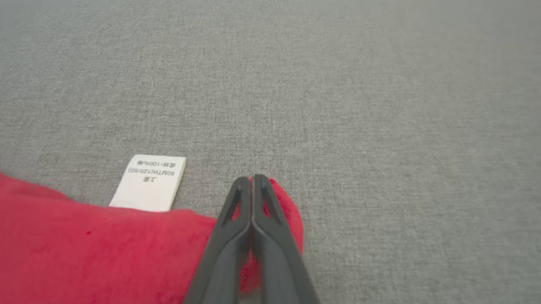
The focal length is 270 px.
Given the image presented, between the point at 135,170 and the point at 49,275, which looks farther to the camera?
the point at 135,170

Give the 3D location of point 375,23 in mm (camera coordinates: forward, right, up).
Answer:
(203, 75, 92)

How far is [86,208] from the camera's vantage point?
10.2 cm

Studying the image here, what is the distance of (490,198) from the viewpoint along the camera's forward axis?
0.395 ft

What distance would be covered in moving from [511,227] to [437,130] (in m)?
0.052

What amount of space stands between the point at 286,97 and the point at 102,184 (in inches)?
4.03

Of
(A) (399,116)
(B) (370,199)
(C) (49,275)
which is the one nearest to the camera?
(C) (49,275)

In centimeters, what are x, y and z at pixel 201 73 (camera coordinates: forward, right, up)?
(16.4, -4.3, 4.8)

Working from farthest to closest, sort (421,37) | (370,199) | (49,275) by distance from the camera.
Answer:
1. (421,37)
2. (370,199)
3. (49,275)

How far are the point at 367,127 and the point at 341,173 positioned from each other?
3.2 cm

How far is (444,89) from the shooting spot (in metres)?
0.160

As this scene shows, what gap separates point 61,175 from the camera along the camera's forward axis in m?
0.120

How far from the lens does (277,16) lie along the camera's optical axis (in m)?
0.211

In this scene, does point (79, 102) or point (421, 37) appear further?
point (421, 37)

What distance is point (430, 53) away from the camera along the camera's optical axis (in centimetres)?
18.1

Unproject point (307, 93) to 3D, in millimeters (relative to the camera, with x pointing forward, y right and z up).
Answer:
(154, 20, 32)

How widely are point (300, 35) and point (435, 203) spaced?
13.5 centimetres

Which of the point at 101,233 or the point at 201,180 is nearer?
the point at 101,233

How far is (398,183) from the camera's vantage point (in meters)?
0.122

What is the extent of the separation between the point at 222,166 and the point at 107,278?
0.205 ft

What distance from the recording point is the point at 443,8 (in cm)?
22.1

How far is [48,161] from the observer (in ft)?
0.409

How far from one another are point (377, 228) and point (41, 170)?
0.510 ft
